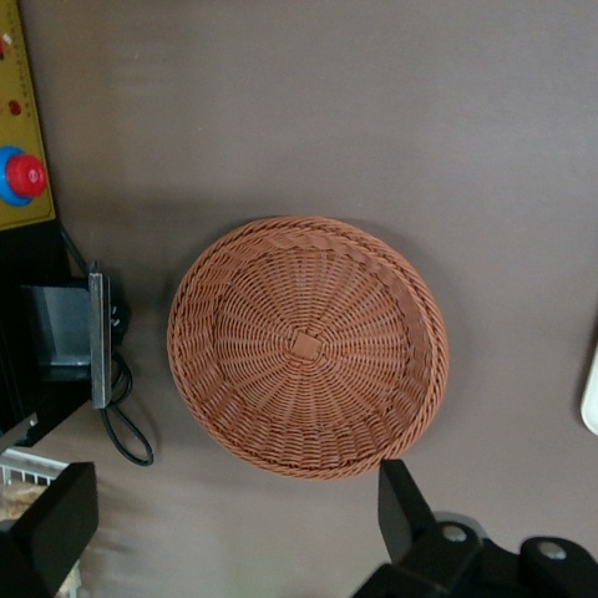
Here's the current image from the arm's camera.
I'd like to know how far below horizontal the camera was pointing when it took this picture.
69°.
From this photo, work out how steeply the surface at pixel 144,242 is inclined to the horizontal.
0°.
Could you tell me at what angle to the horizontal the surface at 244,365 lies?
1°.
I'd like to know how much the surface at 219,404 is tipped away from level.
54°.
